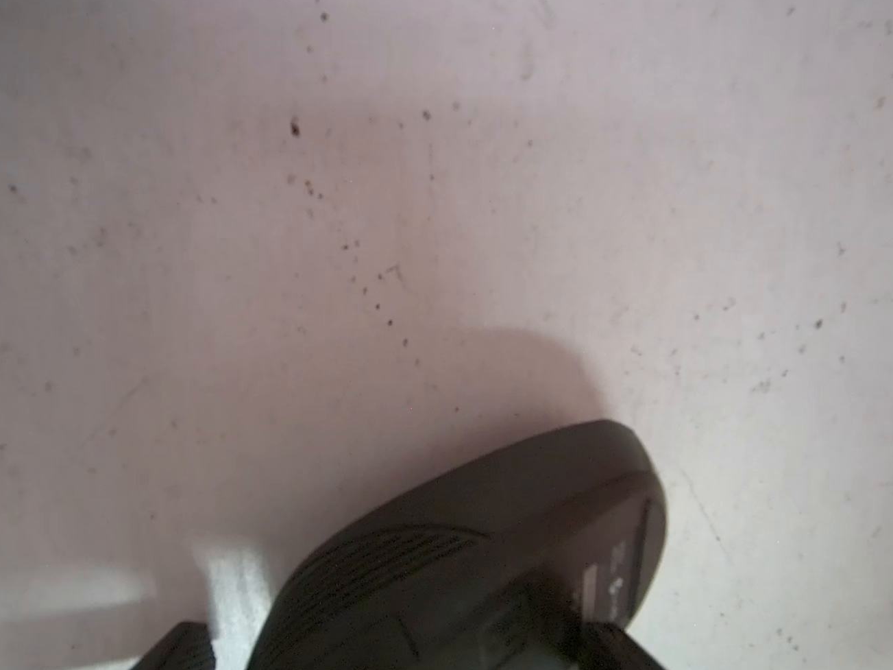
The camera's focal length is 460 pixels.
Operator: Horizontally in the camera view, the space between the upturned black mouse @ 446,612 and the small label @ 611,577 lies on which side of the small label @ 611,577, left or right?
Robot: Left.
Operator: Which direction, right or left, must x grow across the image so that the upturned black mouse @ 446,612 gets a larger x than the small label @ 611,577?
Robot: Left.
